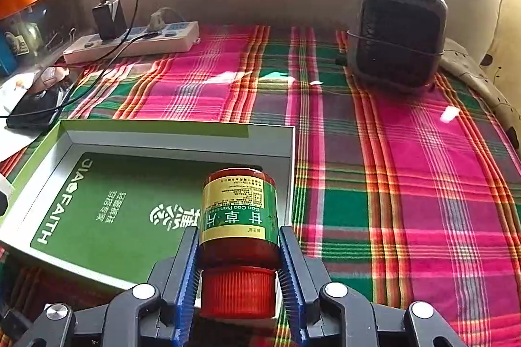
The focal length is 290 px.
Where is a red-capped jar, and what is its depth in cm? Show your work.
Location: (238, 251)
Opposite edges: (200, 243), (278, 243)
Size in pixels = 278 - 200 = 78 px
True size: about 2.7 cm
Depth = focal length * true size / size in pixels = 290 * 2.7 / 78 = 10.0 cm
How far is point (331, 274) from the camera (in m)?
0.178
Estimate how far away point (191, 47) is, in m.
0.436
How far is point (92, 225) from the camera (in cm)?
21.7
